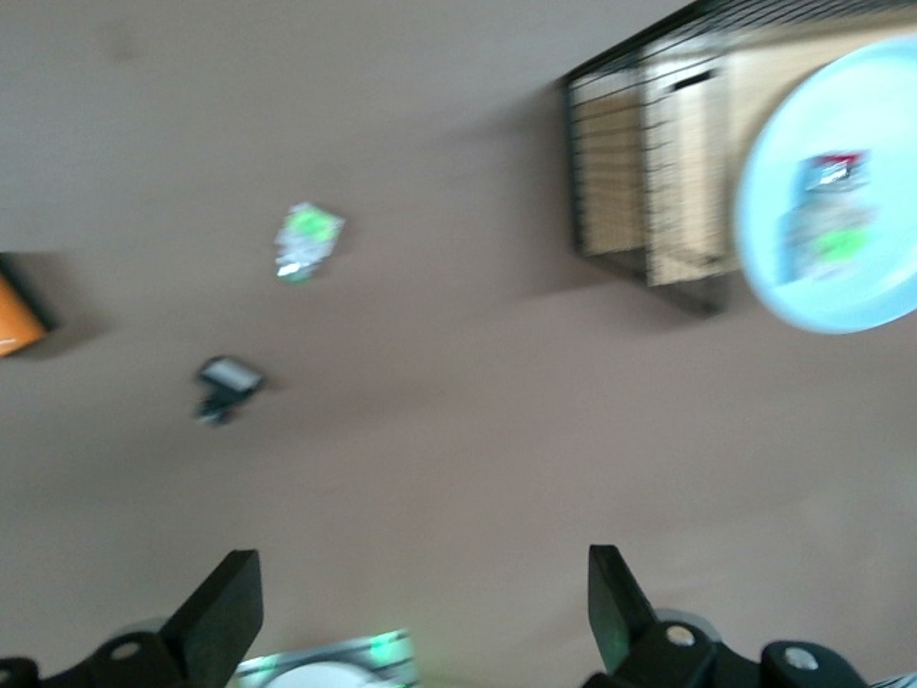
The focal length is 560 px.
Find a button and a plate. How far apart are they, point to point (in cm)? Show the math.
Button: at (827, 214), depth ~ 38.1 cm
Plate: at (860, 304), depth ~ 40.0 cm
Difference in the image plane ~ 7.1 cm
Depth difference = 40.0 - 38.1 = 1.9 cm
Total distance = sqrt(difference in the image plane**2 + depth difference**2) = sqrt(7.1**2 + 1.9**2) = 7.3 cm
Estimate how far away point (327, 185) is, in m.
0.487
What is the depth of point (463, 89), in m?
0.475
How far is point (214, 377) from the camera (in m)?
0.501
